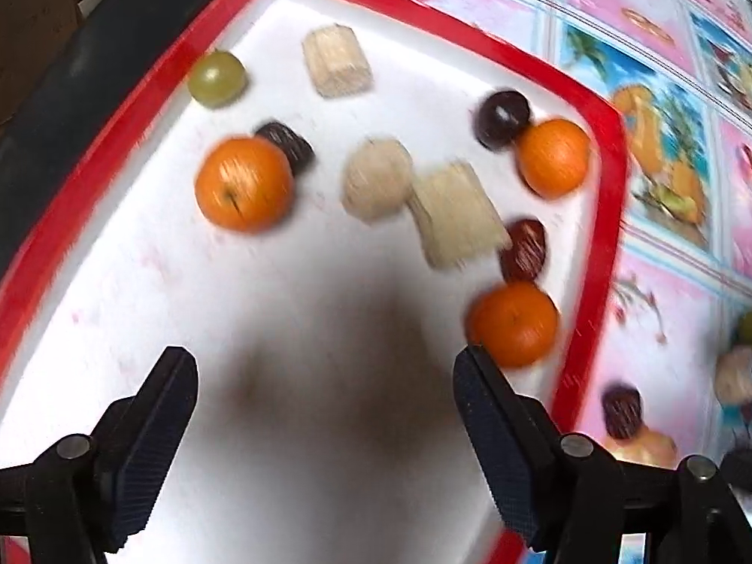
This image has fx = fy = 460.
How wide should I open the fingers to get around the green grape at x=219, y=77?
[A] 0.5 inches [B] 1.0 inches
B
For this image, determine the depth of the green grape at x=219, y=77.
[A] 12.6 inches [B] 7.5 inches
B
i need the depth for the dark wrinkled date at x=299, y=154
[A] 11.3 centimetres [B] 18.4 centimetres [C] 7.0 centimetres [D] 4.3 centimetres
B
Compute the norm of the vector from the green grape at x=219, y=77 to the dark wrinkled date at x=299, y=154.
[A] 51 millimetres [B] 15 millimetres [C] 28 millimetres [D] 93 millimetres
A
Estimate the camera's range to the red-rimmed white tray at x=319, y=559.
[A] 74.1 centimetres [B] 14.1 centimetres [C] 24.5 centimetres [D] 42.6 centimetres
B
